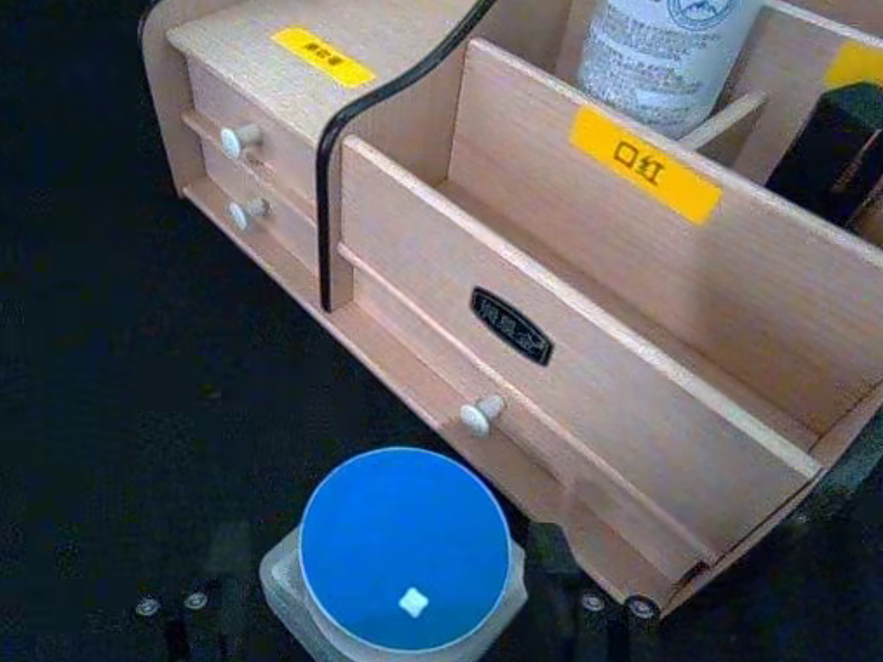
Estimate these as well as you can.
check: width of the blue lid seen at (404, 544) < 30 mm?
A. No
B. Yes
A

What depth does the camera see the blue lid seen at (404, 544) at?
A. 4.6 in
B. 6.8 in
B

